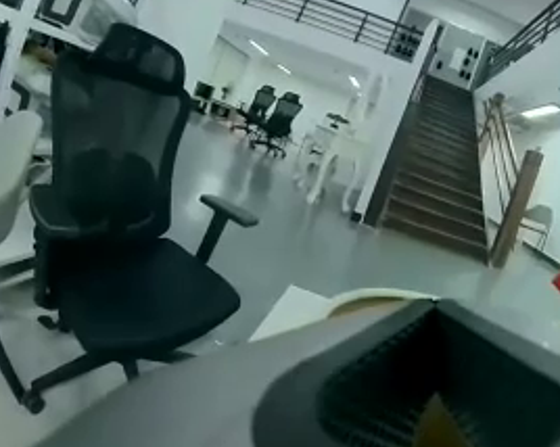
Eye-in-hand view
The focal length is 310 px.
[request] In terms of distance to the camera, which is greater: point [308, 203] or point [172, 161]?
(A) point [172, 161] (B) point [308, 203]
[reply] B
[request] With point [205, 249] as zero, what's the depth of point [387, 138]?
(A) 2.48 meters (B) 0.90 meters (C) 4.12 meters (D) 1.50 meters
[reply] D
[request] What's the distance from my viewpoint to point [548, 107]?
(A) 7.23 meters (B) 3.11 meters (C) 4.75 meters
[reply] B
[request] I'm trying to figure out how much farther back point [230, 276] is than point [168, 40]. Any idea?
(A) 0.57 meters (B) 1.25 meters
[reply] A
